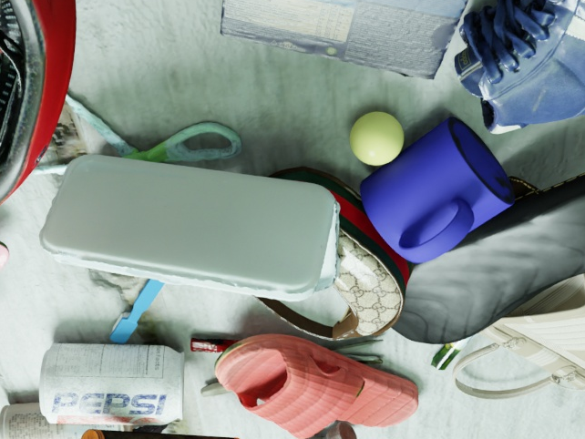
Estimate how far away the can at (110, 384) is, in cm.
82.3
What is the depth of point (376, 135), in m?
0.609
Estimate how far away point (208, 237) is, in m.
0.590
